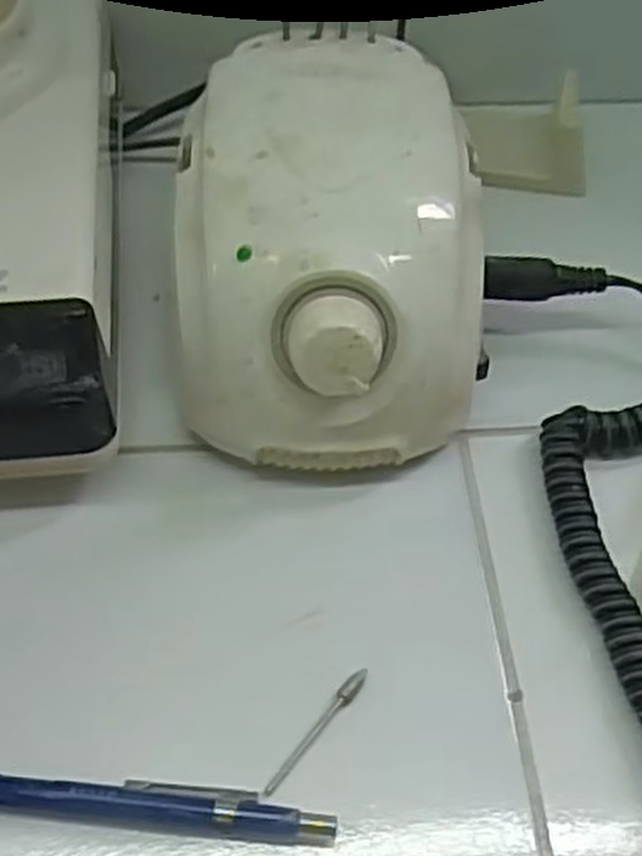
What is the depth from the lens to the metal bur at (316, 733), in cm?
26.4
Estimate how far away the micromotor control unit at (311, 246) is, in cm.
31.4
